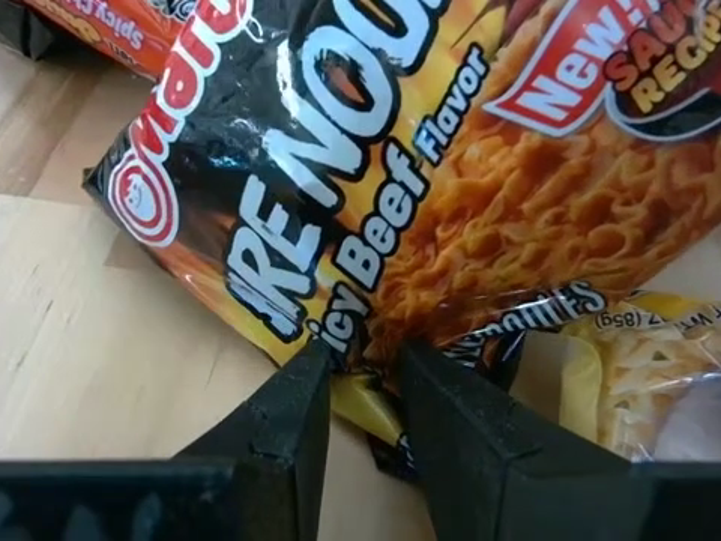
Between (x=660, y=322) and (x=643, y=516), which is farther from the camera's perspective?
(x=660, y=322)

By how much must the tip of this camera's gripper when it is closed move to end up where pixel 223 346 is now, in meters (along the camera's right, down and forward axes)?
(-0.034, -0.002, 0.002)

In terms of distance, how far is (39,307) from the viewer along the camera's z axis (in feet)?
0.363

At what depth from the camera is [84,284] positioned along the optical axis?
0.116 m

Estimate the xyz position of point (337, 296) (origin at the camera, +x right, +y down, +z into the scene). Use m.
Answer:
(-0.005, 0.005, 0.093)

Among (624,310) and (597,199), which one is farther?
(624,310)

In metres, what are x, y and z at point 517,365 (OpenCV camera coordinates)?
(0.034, 0.021, 0.108)

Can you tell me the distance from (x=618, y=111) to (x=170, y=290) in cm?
10.1

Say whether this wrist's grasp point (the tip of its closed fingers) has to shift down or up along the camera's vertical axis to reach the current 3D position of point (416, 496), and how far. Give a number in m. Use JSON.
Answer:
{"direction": "down", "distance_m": 0.025}

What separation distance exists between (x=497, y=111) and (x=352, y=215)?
2.9cm

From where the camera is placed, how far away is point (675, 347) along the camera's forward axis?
9.5cm

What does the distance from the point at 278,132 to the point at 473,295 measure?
0.047 metres

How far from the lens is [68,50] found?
17.2 cm

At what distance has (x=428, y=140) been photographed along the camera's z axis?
8.3 centimetres

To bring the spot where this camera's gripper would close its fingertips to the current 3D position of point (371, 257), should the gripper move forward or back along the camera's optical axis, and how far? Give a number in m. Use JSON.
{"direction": "back", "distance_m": 0.020}

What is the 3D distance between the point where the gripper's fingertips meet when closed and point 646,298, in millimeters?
62

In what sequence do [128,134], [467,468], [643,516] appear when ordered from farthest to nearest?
[128,134] → [467,468] → [643,516]

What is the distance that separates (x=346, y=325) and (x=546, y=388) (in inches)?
2.07

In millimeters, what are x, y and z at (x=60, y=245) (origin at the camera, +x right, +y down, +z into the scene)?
(-79, -7, 122)

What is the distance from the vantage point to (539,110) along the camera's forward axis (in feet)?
0.265

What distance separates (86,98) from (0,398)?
0.106 m

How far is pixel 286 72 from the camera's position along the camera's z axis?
0.084 metres

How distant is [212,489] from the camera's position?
3.5cm

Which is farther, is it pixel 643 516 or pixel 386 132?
pixel 386 132

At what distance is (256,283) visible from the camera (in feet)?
0.314

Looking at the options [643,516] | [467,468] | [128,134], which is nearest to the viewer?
[643,516]

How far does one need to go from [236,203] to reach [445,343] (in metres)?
0.050
